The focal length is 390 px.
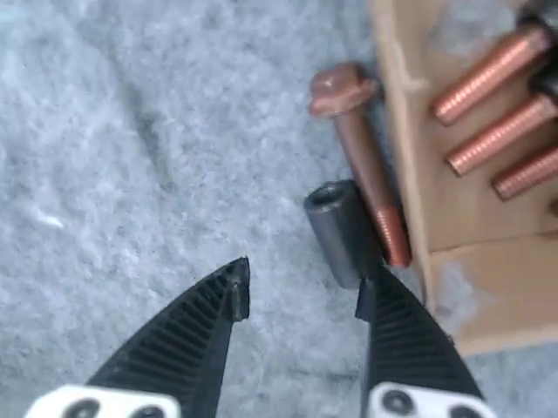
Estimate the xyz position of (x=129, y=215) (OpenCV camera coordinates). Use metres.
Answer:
(-0.057, 0.002, 0.141)

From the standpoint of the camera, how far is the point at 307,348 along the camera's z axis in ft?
0.549

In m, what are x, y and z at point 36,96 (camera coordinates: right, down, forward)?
(-0.079, -0.036, 0.124)

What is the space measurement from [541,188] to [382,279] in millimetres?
68

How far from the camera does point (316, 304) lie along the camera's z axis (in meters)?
0.158

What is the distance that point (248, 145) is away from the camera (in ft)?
0.432

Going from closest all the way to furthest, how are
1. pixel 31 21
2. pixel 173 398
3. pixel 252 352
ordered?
1. pixel 173 398
2. pixel 31 21
3. pixel 252 352

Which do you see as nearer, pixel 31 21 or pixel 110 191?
pixel 31 21

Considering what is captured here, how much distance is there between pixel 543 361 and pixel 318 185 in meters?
0.134

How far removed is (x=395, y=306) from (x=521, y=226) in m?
0.068

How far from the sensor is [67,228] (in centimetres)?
14.3

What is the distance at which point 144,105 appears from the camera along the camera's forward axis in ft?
0.412

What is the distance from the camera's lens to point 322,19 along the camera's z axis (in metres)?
0.117

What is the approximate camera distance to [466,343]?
0.119 meters

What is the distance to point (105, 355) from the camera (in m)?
0.167

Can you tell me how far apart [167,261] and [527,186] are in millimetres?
128

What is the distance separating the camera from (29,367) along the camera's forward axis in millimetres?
170

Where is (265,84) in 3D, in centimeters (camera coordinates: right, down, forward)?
(-0.7, -4.0, 12.4)

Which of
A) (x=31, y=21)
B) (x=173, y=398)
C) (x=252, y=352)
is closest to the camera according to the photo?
(x=173, y=398)

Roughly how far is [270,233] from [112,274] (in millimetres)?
63

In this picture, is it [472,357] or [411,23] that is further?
[472,357]

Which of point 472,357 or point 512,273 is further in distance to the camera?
point 472,357

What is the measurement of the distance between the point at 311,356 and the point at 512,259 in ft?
0.288
